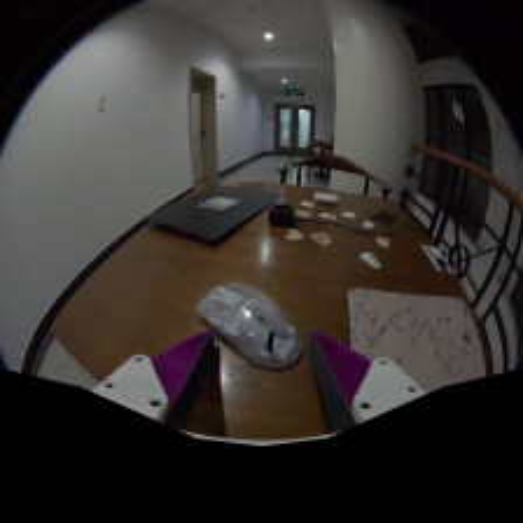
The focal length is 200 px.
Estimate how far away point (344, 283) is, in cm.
27.7
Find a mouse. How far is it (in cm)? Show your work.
Location: (248, 323)
Edge pixels: (231, 347), (274, 304)
Size in pixels = √((274 - 231)² + (347 - 304)²) = 61 px
Real size ≈ 6.2 cm
Distance = focal length · real size / size in pixels = 200 · 6.2 / 61 = 20.3 cm
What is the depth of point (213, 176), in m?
3.497
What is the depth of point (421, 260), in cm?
32.4
